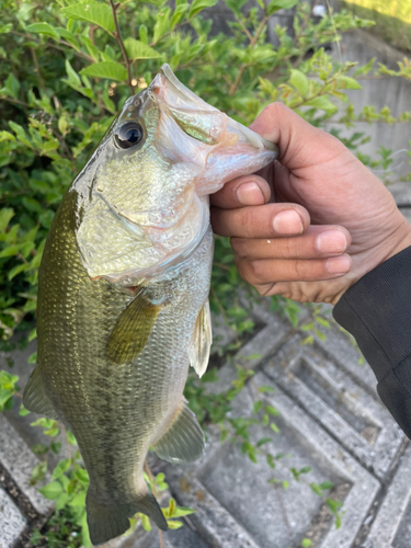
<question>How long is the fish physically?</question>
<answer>31.0 cm</answer>
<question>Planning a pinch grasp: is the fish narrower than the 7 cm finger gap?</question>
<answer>no</answer>
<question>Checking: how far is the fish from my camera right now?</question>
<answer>26.1 cm</answer>
